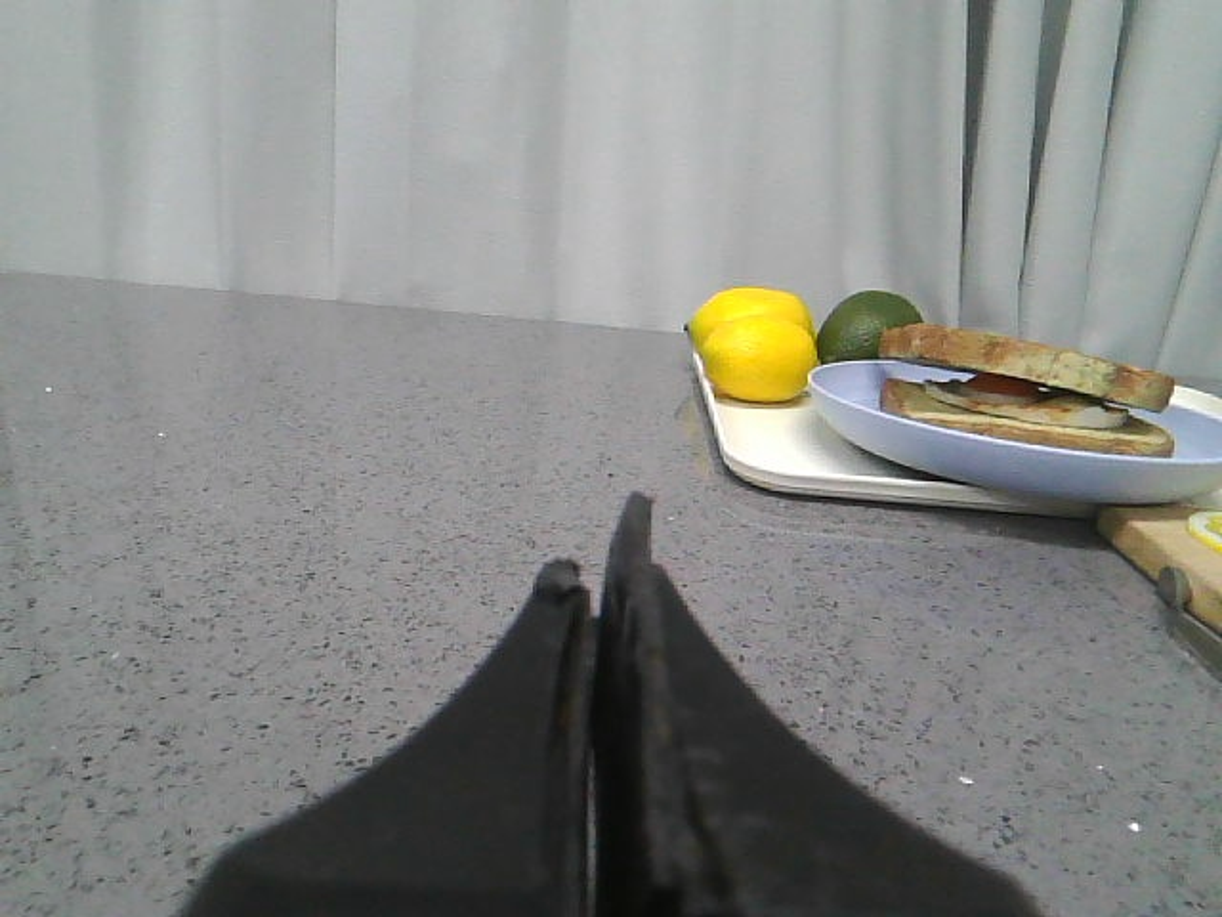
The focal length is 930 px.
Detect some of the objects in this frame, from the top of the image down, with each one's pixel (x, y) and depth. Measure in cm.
yellow lemon: [730, 304], 64.3 cm
yellow lemon: [854, 329], 63.6 cm
yellow lemon: [751, 358], 57.7 cm
sandwich: [1016, 390], 50.9 cm
light blue plate: [846, 394], 57.5 cm
white cutting board: [789, 447], 52.4 cm
wooden cutting board: [1154, 537], 40.8 cm

